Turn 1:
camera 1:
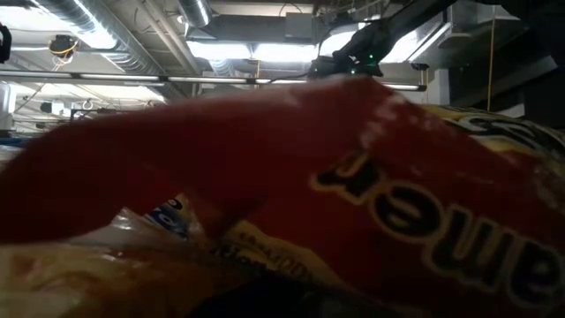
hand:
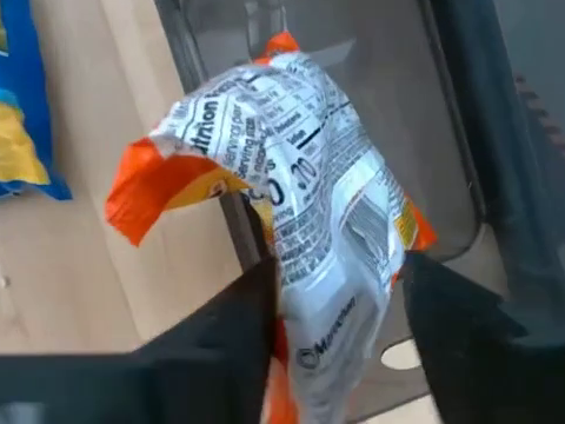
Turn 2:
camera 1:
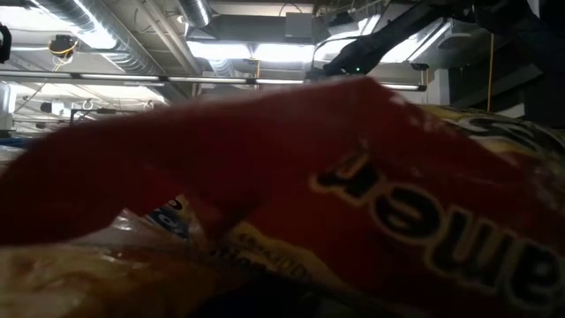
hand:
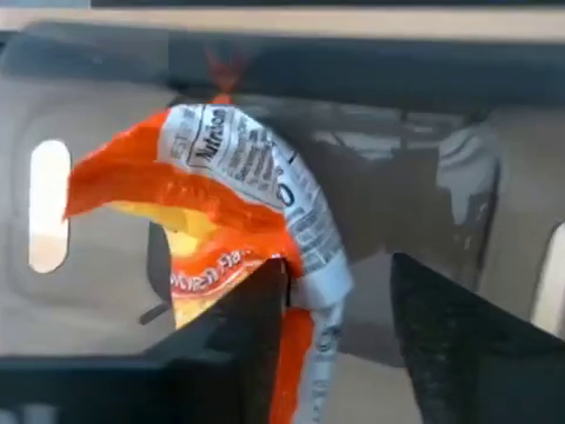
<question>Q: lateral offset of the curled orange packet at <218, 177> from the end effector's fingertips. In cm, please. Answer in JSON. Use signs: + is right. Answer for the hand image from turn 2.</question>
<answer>{"right_cm": -3.4}</answer>
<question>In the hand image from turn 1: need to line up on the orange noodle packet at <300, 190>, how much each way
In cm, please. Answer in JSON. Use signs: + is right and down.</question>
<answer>{"right_cm": -1.0, "down_cm": -2.8}</answer>
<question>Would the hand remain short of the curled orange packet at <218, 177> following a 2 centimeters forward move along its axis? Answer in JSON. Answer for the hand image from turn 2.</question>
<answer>{"result": false}</answer>
